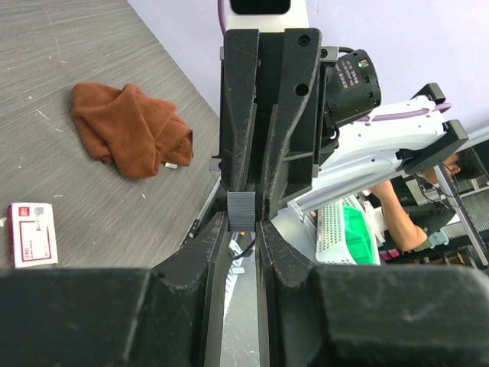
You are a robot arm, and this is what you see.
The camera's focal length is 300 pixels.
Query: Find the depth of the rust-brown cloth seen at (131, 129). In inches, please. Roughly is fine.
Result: Roughly 17in
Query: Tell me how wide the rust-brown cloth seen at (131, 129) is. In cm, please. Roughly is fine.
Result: Roughly 17cm
